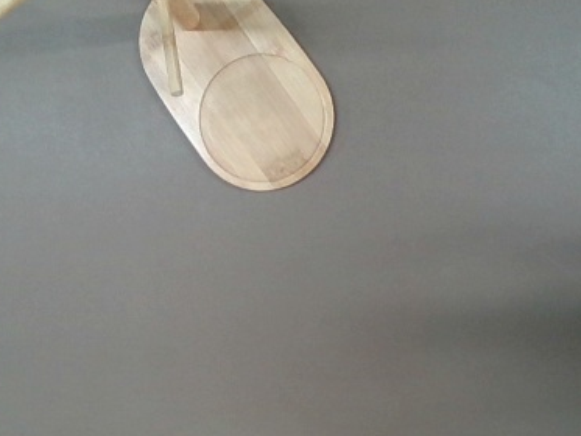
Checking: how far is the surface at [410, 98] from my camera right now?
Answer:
Roughly 59.0 cm.
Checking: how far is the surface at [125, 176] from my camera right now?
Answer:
Roughly 60.2 cm.
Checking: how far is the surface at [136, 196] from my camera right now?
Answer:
Roughly 60.3 cm.
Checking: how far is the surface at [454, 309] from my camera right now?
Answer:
Roughly 60.7 cm.
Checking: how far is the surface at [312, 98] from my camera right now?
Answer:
Roughly 58.3 cm.
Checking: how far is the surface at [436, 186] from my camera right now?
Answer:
Roughly 59.7 cm.
